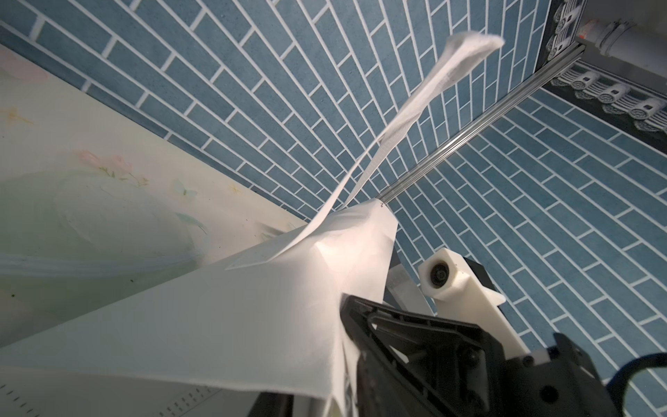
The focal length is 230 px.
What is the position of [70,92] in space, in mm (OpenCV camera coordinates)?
(-380, -183, 347)

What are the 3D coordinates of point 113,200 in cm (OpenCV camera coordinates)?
(-27.7, -2.9, 30.4)

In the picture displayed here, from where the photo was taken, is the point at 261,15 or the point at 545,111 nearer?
the point at 261,15

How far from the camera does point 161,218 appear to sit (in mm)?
348

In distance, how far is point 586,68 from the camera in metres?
0.672

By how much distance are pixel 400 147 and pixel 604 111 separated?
53.8 cm

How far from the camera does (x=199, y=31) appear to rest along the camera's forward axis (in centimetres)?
37.4

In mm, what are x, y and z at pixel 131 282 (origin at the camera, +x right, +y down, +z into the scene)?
(-224, 63, 268)

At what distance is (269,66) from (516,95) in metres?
0.801

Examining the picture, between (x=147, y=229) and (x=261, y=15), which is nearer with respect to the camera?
(x=147, y=229)

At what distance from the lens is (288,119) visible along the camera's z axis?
0.550 m

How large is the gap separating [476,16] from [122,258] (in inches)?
31.73

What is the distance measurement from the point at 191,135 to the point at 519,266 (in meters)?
0.888

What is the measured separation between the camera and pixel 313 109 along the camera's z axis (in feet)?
1.826

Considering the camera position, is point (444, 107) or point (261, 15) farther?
point (444, 107)

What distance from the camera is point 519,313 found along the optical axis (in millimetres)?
627

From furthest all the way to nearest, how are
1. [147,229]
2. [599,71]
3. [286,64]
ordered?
[599,71] > [286,64] > [147,229]

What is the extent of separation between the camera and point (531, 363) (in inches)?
4.50

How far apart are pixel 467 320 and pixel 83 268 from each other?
13.98 inches

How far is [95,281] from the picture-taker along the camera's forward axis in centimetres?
24.1

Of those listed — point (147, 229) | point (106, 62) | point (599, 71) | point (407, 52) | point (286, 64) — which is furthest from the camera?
point (599, 71)

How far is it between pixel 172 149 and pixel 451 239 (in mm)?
803

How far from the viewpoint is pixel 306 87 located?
509 mm
